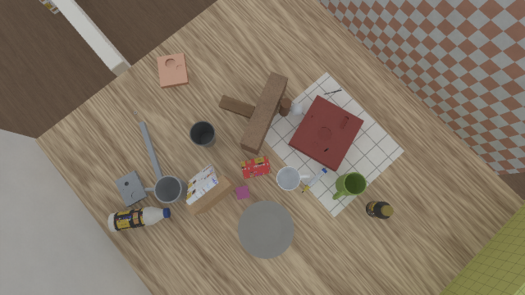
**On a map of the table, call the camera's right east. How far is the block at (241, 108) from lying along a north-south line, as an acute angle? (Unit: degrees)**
70

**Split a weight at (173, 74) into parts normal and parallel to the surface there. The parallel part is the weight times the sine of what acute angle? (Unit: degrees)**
1

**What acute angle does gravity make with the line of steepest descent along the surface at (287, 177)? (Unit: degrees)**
90

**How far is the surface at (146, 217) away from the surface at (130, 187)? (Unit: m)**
0.120

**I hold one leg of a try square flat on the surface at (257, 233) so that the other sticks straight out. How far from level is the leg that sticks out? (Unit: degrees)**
90

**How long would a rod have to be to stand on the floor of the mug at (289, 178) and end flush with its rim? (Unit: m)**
0.060

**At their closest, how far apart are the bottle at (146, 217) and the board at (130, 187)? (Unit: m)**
0.013

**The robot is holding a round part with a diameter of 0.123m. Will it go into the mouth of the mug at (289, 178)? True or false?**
false

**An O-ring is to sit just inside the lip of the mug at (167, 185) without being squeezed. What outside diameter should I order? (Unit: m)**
0.072

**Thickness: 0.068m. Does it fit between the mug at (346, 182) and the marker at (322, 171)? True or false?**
false

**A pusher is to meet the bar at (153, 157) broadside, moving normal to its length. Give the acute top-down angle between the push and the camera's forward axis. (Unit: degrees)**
68

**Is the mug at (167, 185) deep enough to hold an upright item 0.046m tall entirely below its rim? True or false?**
true

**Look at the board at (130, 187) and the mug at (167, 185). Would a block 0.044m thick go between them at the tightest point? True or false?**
false

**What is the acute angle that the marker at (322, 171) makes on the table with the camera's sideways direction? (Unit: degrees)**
43

